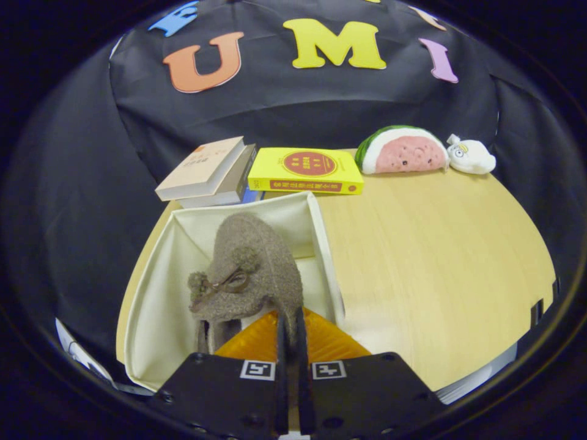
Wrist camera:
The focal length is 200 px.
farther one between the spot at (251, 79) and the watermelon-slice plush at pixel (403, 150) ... the spot at (251, 79)
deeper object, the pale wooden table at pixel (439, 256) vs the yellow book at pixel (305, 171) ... the yellow book
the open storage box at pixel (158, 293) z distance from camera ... 7 inches
